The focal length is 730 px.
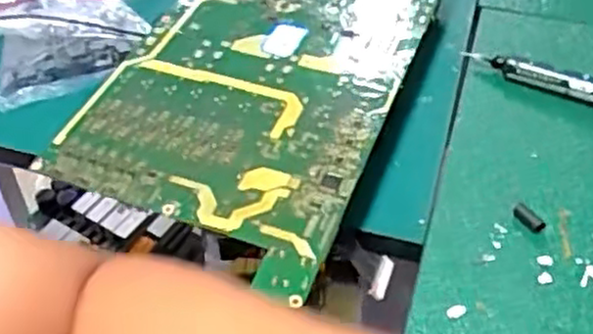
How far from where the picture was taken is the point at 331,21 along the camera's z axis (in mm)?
569

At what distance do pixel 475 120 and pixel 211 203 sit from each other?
209 mm

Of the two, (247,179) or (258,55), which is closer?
(247,179)

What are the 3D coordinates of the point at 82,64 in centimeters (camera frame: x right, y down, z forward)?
(-17.3, -8.3, 57.4)

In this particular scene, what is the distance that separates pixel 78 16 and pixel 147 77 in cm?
11.2

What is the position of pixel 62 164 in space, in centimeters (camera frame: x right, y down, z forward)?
(-14.9, -0.2, 45.5)

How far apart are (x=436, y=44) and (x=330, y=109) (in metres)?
0.160

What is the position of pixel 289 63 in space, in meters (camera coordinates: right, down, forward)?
(-0.006, -0.076, 0.531)

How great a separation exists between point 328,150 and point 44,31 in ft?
0.859

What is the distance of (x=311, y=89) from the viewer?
0.508 meters

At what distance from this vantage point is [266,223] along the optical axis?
42.6cm

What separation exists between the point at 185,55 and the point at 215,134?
0.314 ft

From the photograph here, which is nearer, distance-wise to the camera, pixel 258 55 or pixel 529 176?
pixel 529 176

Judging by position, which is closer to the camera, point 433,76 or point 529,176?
point 529,176

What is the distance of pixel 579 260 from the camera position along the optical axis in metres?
0.446

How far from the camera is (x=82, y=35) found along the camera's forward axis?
56.8 centimetres

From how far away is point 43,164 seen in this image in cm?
45.8

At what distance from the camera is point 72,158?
0.460 m

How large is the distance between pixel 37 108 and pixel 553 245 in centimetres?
37.6

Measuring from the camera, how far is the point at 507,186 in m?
0.480

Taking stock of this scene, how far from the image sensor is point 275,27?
0.558m
